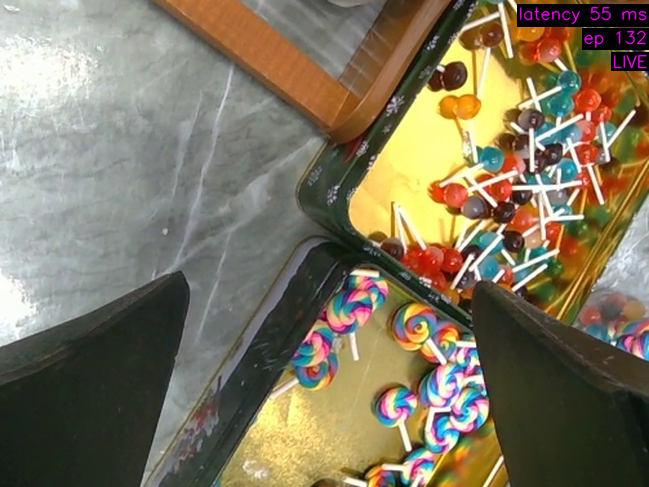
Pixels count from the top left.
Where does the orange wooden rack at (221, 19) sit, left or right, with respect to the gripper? left
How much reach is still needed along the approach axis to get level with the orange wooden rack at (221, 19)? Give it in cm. 11.2
